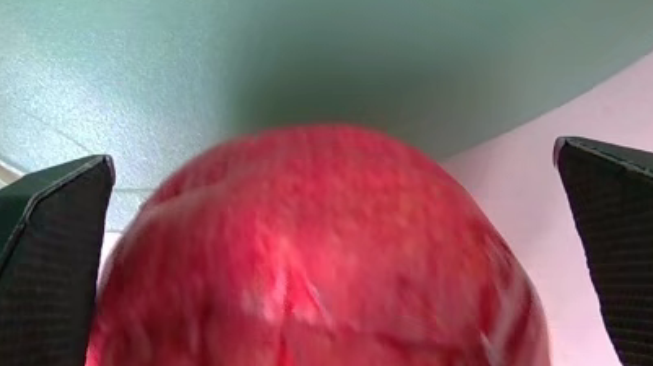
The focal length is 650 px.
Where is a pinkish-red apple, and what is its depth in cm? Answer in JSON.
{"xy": [313, 327], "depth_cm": 7.4}
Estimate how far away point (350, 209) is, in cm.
7.6
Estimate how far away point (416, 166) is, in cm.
8.5
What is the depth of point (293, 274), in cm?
7.6
